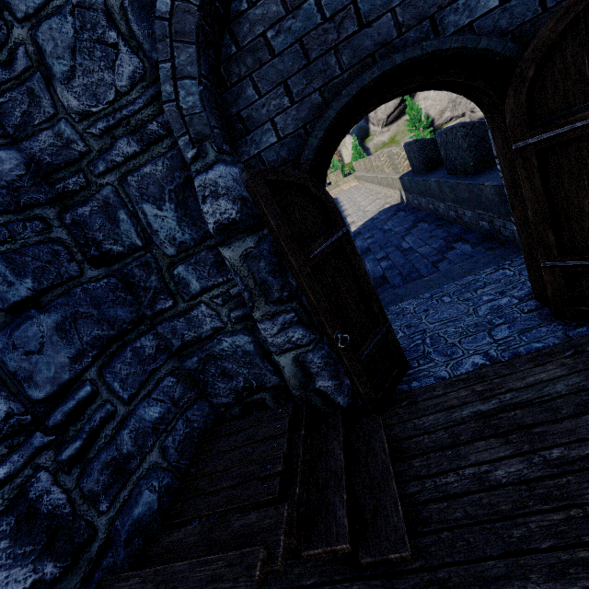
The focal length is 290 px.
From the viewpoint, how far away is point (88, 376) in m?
2.32

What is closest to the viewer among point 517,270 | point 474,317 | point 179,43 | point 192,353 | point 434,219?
point 179,43

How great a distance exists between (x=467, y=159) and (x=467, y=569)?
617cm

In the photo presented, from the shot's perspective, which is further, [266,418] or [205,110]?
[266,418]

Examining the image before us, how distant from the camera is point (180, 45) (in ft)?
6.84

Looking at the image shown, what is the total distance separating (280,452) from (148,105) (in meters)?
2.99

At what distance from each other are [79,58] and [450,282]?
502 centimetres

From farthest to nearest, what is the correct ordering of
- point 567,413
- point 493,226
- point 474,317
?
point 493,226 → point 474,317 → point 567,413

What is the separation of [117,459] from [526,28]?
454 cm

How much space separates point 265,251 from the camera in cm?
250

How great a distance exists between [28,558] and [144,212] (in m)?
2.44

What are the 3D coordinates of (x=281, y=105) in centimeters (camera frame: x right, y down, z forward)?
(-12, -166, 259)

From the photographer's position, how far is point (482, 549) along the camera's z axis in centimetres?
179

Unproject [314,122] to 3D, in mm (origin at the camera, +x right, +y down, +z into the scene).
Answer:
(176, -1524, 2615)

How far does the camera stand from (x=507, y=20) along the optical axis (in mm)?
2232

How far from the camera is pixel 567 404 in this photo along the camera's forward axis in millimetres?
2273

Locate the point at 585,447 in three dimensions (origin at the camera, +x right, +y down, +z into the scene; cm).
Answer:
(196, 103, 198)

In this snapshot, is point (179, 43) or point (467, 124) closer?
point (179, 43)

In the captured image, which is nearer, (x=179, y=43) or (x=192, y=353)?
(x=179, y=43)

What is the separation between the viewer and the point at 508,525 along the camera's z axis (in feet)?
5.99

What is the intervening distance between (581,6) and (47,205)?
161 inches

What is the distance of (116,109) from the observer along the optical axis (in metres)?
2.38

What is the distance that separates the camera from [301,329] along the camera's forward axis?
2695 millimetres
